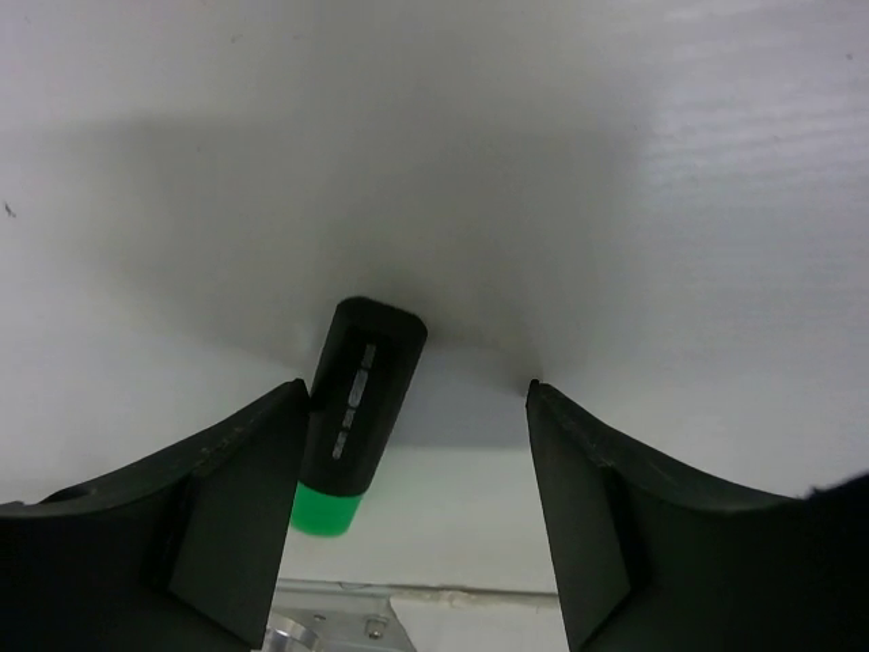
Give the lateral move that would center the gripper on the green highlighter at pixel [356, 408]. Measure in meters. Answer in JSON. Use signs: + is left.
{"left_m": 0.016}
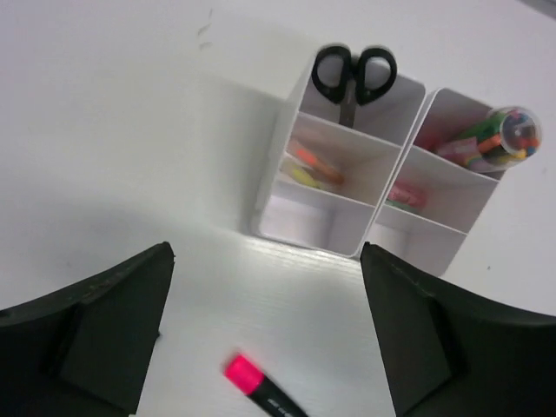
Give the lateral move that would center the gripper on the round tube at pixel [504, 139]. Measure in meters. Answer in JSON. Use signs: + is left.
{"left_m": -0.175}
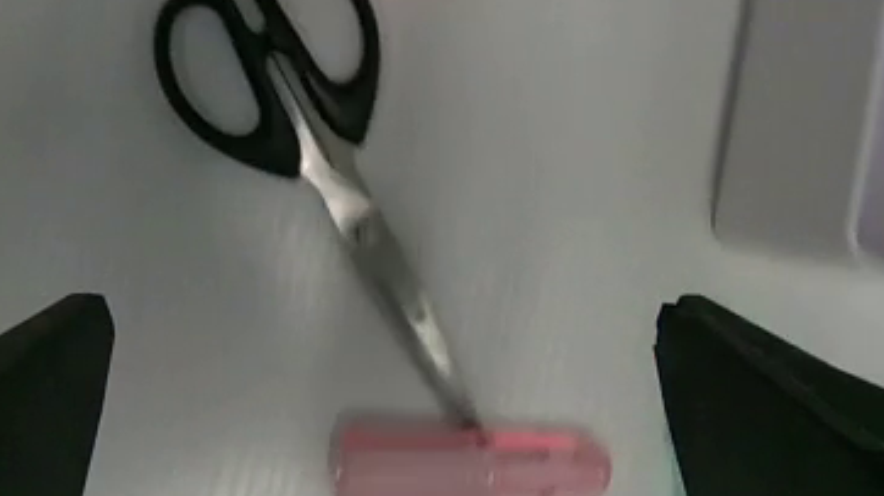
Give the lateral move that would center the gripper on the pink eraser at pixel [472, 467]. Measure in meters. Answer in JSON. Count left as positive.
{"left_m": -0.026}
